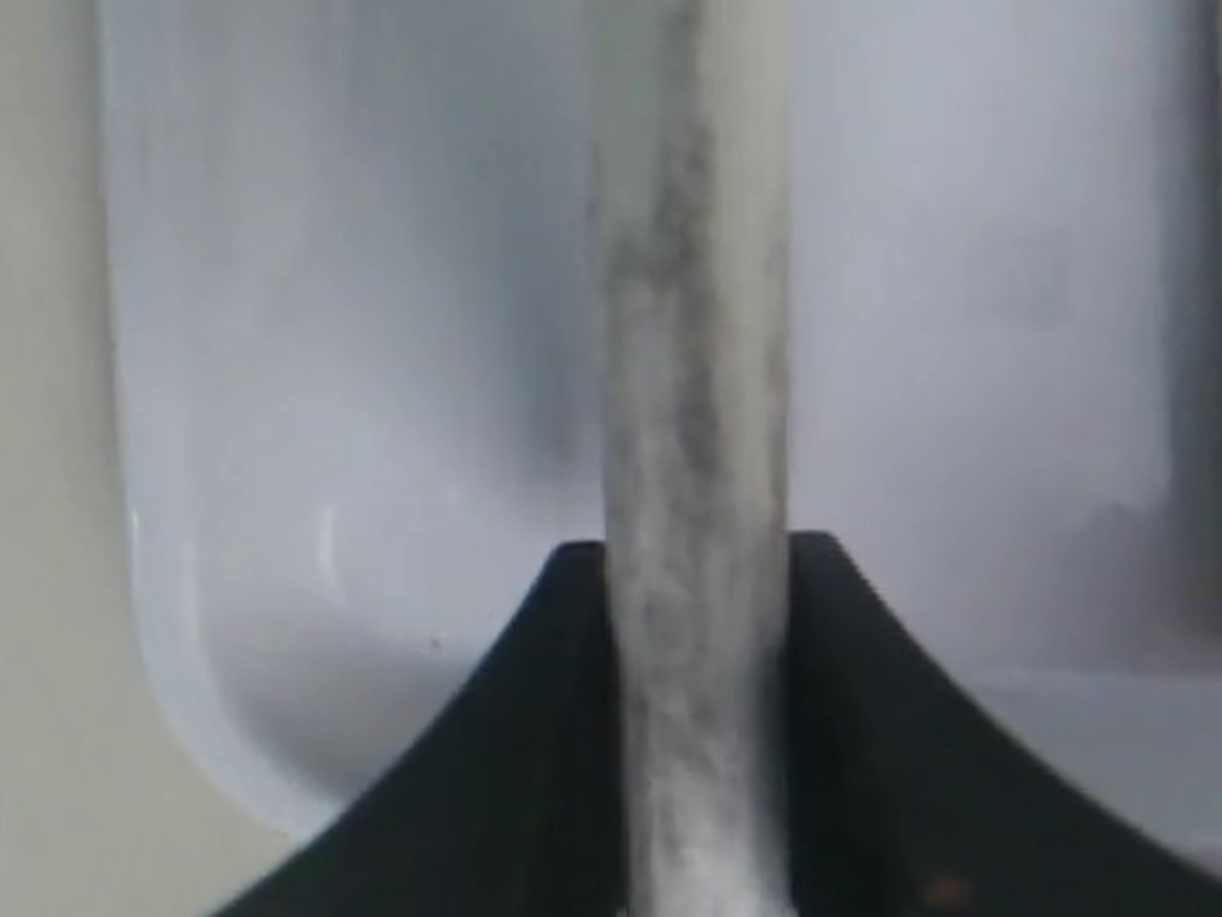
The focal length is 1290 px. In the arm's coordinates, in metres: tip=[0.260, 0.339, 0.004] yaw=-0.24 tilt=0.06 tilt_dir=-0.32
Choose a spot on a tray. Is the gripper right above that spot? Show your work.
Tray: at (367, 222)
Where the gripper would land: (692, 645)
Gap right in the picture ≈ -0.030 m
Gap up in the picture ≈ 0.036 m
Picture right, in the arm's axes = (cos(yaw), sin(yaw)) = (cos(-0.24), sin(-0.24)) = (0.971, -0.238)
Picture up, in the arm's axes = (-sin(yaw), cos(yaw)) = (0.238, 0.971)
Move = gap right · picture right + gap up · picture up = -0.030 · (0.971, -0.238) + 0.036 · (0.238, 0.971) = (-0.021, 0.042) m
Goal = tip + move = (0.260, 0.339) + (-0.021, 0.042) = (0.239, 0.381) m
Length of the move = √((-0.021)² + 0.042²) = 0.047 m
Lined up (within 0.02 m)? 0.047 ≥ 0.02, so no
